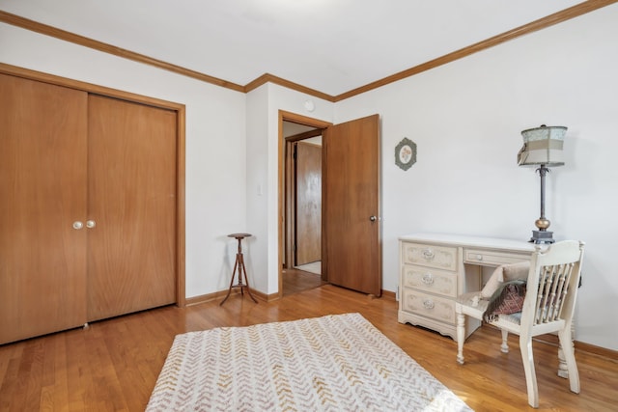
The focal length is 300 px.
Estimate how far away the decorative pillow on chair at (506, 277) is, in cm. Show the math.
Endpoints: (480, 291), (529, 268)
True size ≈ 31.6 cm
Apparent size = √((529 - 480)² + (291 - 268)²) = 54 px
Distance from the camera = focal length × true size / apparent size = 300 × 31.6 / 54 = 175.6 cm
